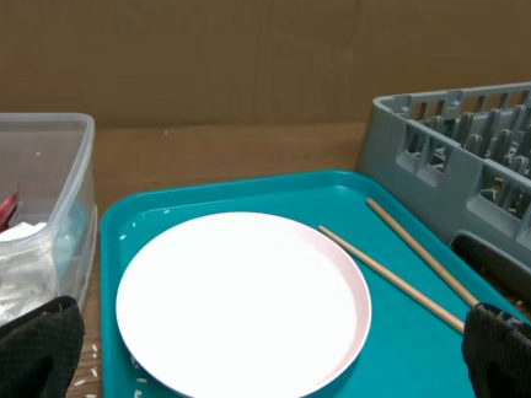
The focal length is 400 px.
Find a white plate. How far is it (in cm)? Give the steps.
Pixel: (245, 310)
Endpoints: (117, 305), (370, 305)
Size in the image = 370 − 117 = 253 px
Real size ≈ 18.3 cm
Depth = focal length × real size ÷ size in the image = 400 × 18.3 ÷ 253 = 28.9 cm
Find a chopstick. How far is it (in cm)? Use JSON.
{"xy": [374, 264], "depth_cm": 35.9}
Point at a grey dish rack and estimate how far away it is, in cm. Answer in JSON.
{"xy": [486, 134], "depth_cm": 57.8}
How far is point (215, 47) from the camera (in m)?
0.56
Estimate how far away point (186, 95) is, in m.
0.59
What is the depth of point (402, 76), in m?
0.66
